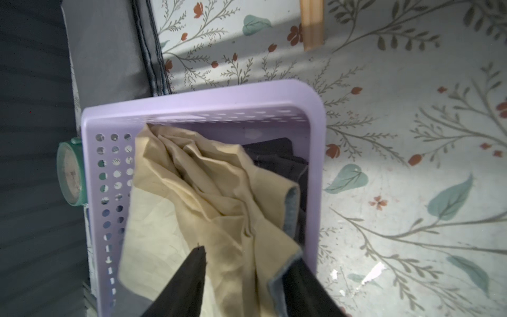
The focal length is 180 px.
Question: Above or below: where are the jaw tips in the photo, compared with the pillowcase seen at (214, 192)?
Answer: below

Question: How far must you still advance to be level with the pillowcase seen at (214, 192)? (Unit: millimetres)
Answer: 46 mm

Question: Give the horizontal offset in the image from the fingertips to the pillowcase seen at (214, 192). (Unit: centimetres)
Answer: 2.6 cm to the left

